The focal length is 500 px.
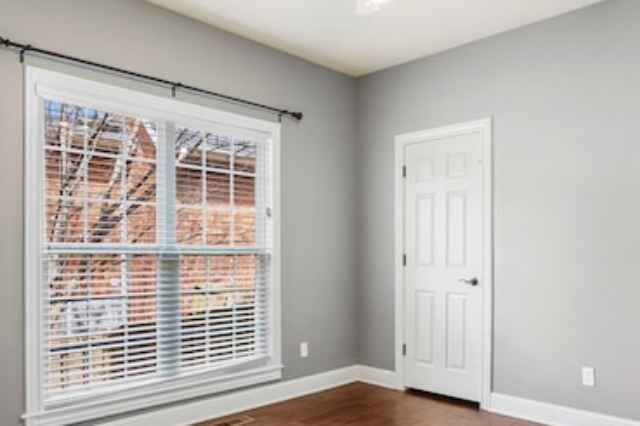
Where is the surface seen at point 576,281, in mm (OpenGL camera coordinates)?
(1717, -461, -3229)

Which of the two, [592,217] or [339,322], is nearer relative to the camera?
[592,217]

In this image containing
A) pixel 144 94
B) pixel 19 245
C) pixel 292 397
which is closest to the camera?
pixel 19 245

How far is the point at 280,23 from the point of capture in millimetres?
3704

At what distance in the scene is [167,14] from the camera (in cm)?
355

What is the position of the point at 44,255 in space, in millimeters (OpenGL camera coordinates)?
(-1534, -249, -2901)

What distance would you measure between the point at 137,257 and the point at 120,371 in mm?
722

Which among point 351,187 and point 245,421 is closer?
point 245,421

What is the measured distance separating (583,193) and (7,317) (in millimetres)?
3527

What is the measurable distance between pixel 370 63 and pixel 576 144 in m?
1.90

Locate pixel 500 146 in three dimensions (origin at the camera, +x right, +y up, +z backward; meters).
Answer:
(1.35, 0.49, -3.72)

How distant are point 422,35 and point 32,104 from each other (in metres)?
2.62

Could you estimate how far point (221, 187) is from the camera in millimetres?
3749

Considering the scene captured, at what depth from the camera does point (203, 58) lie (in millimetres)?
3712

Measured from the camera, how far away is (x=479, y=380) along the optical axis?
3.66 metres

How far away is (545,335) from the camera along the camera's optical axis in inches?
132

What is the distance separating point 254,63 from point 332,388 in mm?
2750

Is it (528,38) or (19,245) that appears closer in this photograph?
(19,245)

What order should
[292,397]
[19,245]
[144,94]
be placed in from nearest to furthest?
1. [19,245]
2. [144,94]
3. [292,397]

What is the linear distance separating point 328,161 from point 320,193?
11.9 inches

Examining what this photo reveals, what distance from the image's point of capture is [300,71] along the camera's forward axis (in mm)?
4342

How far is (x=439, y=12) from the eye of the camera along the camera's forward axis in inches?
136

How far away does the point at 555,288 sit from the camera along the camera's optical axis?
3324 mm
